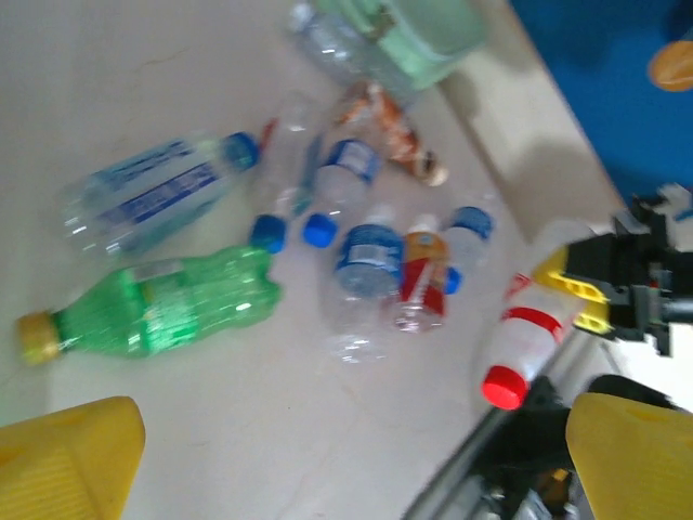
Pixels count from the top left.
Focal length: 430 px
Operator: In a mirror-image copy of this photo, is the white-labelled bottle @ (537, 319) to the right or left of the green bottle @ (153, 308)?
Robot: left
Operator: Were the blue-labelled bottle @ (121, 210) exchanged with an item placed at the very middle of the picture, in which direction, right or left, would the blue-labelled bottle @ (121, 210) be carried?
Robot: right
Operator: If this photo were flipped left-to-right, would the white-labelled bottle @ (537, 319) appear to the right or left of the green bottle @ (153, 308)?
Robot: left
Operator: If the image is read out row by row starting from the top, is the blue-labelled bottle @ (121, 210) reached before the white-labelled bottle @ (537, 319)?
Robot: yes
